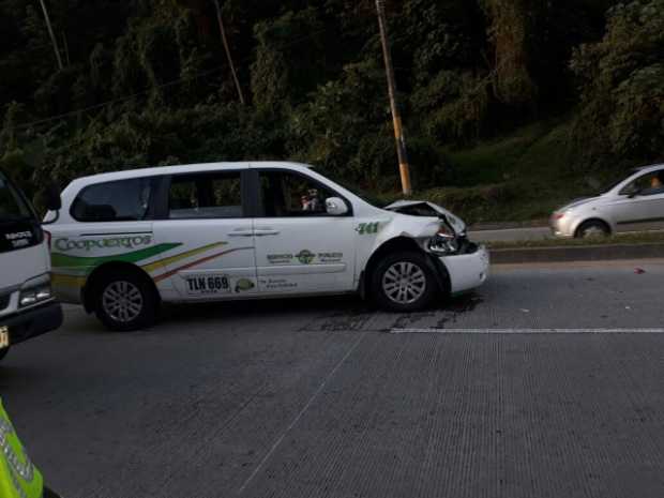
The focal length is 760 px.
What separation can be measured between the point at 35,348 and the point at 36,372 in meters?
1.06

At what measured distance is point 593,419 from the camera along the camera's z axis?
4.73 metres

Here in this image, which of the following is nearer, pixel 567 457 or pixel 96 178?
pixel 567 457

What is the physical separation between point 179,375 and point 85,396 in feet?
2.55

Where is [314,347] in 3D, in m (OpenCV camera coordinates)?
(-0.16, 0.90, 6.91)

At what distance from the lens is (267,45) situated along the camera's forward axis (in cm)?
3481

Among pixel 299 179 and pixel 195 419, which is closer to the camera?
pixel 195 419

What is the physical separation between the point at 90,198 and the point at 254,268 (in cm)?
204

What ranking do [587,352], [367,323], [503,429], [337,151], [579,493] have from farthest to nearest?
1. [337,151]
2. [367,323]
3. [587,352]
4. [503,429]
5. [579,493]

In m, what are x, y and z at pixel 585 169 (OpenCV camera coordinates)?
(8.39, -2.62, 25.00)

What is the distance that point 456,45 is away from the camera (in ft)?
99.7

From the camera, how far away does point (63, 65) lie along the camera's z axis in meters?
46.3

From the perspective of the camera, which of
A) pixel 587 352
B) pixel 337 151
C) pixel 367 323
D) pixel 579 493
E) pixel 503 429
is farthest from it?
pixel 337 151

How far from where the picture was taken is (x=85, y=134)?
36250 mm

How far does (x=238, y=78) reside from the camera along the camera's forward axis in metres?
37.9

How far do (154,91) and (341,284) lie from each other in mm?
33618

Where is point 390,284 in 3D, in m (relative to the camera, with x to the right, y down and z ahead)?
(0.62, 0.37, 7.99)

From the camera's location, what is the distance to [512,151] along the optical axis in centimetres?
2764

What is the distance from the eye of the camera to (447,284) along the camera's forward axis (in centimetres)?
795

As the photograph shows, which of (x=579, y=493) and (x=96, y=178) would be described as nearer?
(x=579, y=493)

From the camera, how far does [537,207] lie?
2350 cm

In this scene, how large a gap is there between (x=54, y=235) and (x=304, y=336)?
3.10 metres

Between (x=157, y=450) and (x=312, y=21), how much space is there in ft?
108
